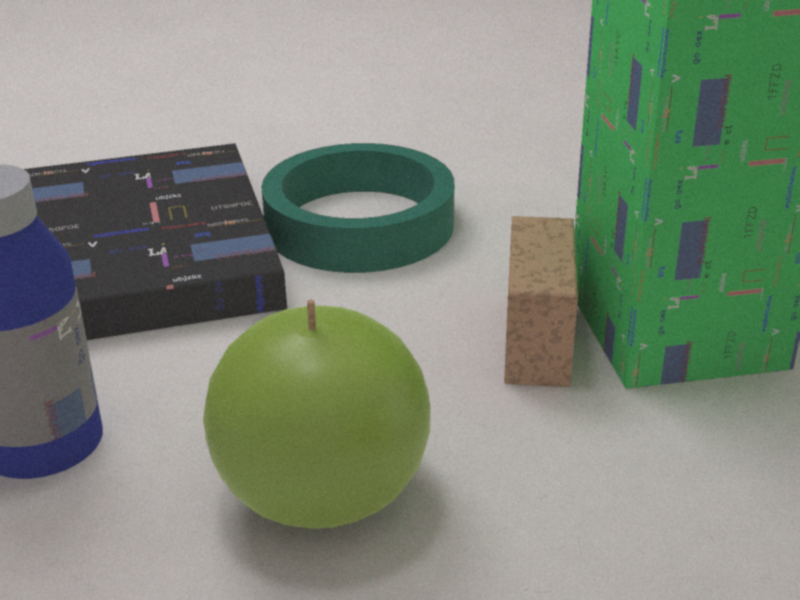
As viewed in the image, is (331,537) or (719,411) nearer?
(331,537)

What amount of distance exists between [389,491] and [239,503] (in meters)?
0.064

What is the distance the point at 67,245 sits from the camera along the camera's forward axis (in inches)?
20.34

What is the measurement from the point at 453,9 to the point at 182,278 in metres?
0.458

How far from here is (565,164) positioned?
632 millimetres

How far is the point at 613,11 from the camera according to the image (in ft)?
1.382

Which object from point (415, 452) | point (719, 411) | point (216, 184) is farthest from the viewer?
point (216, 184)

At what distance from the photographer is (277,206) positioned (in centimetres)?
54.0

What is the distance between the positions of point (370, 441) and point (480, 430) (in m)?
0.090

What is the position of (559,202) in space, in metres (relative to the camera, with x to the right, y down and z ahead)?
(0.084, -0.051, 0.592)

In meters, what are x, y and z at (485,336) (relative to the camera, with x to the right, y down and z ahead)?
(0.037, 0.016, 0.486)

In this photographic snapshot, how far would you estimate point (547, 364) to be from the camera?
1.470ft

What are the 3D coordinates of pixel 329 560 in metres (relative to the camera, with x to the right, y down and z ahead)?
(-0.023, 0.086, 0.374)

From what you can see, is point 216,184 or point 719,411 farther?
point 216,184

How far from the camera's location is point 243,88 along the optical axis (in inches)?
28.99

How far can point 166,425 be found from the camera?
1.431ft

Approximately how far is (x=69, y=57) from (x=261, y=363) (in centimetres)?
51.1

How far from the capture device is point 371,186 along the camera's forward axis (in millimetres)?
604

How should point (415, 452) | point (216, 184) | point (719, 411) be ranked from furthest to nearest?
point (216, 184) → point (719, 411) → point (415, 452)

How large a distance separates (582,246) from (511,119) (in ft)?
0.712

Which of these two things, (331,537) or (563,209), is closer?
(331,537)

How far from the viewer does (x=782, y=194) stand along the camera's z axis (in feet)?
1.363

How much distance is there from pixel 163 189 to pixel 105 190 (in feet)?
0.095
